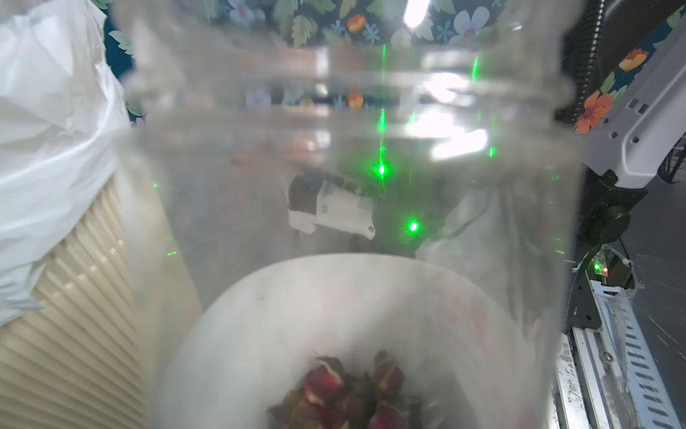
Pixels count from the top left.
Given point (84, 336) and point (50, 203), return the one closer to the camera. Tell me briefly.
It looks like point (50, 203) is nearer.
So how far away from us is point (112, 220) in this picture (cm)? Roughly is fine. Tell me briefly.
It's 19 centimetres away.
Work out how far point (105, 209) is from the camera's viewpoint. Use cm. Roughly is fine. Tell me briefly.
It's 19 centimetres away.
What's the z-distance of point (366, 359) from the camera (cm)? Roughly is fine. Tell me briefly.
Around 12 centimetres.
Work out how far point (85, 82) is from the camera's viewpoint. Use cm. Roughly is fine. Tell me briefly.
Looks like 14 centimetres.
Please estimate how far point (105, 209) lies from point (85, 82). Use cm. Roughly is fine. Tell me briefly.
That's roughly 8 centimetres.
20 centimetres — is point (20, 231) closer than that to the camera? Write 1 for yes and 0 for no.
1
If you stretched a string from point (366, 359) straight to point (20, 231), how long would it be (cm)? Roughly is fine. Tell me briefly.
That's roughly 14 centimetres.
